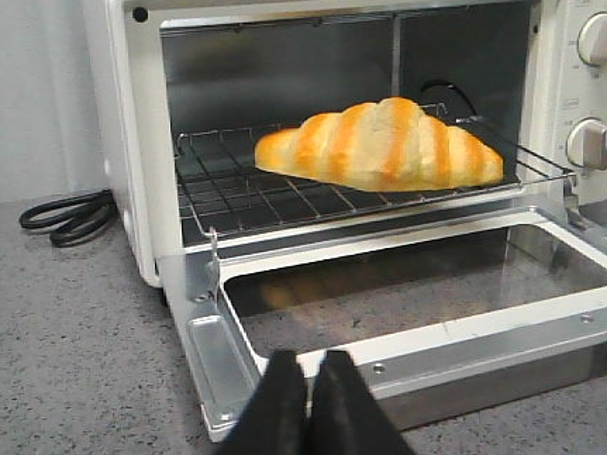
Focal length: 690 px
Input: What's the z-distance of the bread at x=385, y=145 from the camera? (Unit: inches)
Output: The camera is 16.1 inches from the bread at x=385, y=145.
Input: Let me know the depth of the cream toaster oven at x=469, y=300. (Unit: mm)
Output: 440 millimetres or so.
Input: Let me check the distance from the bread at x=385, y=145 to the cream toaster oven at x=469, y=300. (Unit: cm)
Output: Close to 11.7 centimetres.
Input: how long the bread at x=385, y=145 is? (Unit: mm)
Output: I'd put the bread at x=385, y=145 at 143 millimetres.
